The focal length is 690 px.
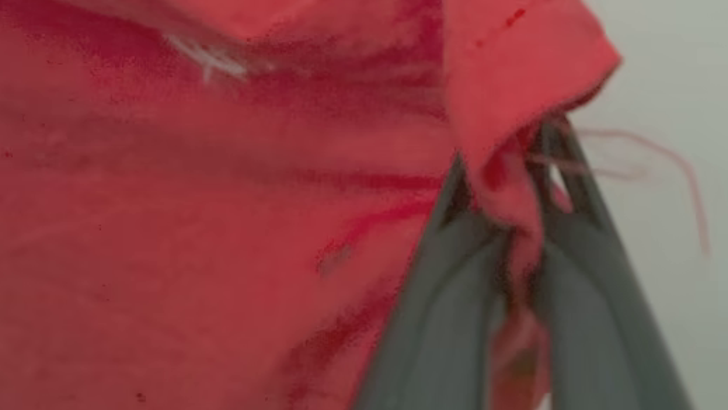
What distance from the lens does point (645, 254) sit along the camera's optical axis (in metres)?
0.28

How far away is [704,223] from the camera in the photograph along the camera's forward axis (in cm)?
26.9

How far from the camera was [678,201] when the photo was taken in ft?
0.88

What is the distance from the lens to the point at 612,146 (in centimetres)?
26.7

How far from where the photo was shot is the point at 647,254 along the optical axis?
0.929 feet

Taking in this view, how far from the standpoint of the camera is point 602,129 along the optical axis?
265 mm

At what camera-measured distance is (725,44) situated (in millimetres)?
233

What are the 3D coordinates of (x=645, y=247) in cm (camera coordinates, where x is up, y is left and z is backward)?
(-2.0, -11.9, -28.2)

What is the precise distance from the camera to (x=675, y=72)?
24.4 cm

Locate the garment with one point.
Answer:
(41, 146)
